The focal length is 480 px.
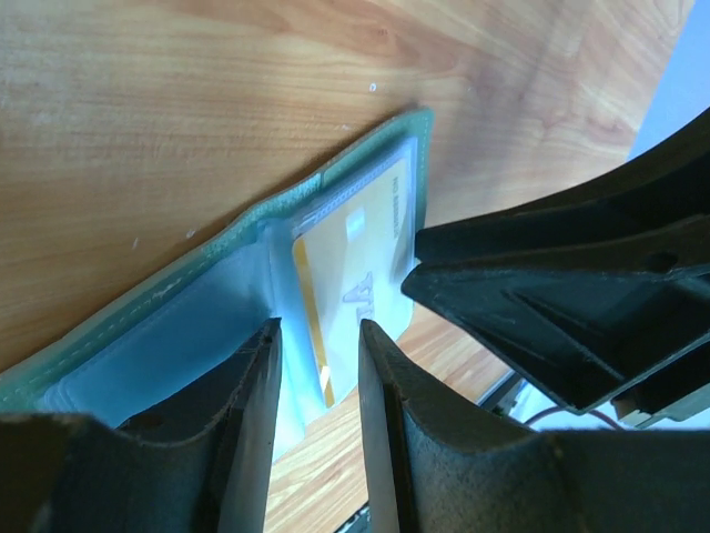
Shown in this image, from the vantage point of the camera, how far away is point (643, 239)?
0.153 meters

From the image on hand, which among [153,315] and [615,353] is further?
[615,353]

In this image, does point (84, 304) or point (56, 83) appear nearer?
point (56, 83)

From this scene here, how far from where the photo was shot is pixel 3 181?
0.261ft

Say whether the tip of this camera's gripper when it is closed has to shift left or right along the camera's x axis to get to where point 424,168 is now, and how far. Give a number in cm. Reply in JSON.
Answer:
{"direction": "right", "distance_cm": 3.8}

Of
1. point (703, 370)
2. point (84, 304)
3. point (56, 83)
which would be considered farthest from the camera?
point (703, 370)

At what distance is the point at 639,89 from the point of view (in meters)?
0.492

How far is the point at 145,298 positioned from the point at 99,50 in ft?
0.176

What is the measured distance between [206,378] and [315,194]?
0.225 ft

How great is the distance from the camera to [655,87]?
21.97 inches

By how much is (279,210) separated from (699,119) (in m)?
0.150

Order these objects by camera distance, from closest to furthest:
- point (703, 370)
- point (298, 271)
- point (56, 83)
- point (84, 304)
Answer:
1. point (56, 83)
2. point (84, 304)
3. point (298, 271)
4. point (703, 370)

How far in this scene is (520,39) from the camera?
8.90 inches

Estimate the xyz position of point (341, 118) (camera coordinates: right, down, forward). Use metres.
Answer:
(-0.005, -0.045, 0.146)

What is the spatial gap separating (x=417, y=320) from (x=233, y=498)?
201 millimetres

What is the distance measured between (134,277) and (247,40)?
61mm

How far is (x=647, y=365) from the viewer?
0.160 meters

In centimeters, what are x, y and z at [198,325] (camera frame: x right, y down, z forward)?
(-4.1, 1.6, 12.4)

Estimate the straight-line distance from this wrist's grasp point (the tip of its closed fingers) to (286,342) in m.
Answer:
0.013

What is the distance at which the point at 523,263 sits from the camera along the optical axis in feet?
0.536

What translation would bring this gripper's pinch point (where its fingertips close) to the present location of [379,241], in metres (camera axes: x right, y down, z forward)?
(0.020, -0.028, 0.023)

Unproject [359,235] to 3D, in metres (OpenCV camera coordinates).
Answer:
(0.001, -0.010, 0.160)

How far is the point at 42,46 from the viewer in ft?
0.253

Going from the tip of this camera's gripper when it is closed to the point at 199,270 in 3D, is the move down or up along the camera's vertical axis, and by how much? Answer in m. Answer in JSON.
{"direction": "up", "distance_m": 0.018}

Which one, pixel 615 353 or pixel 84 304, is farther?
pixel 615 353

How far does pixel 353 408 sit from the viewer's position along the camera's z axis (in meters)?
0.238

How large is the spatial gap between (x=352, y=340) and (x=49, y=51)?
130 mm
